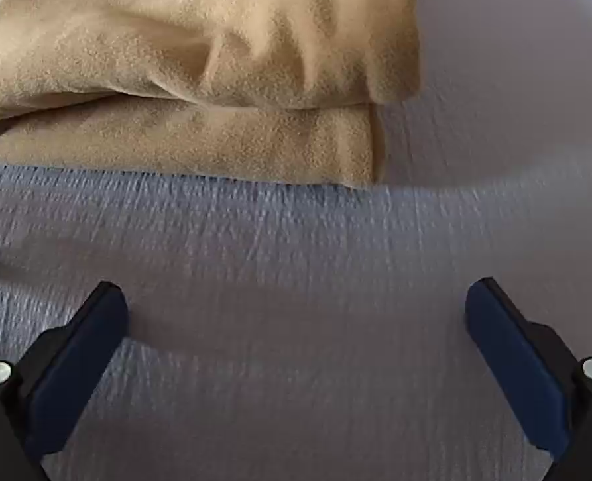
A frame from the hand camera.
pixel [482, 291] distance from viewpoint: 105 mm
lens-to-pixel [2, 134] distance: 125 mm
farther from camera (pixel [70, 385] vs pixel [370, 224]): Pixel [370, 224]
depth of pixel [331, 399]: 107 mm
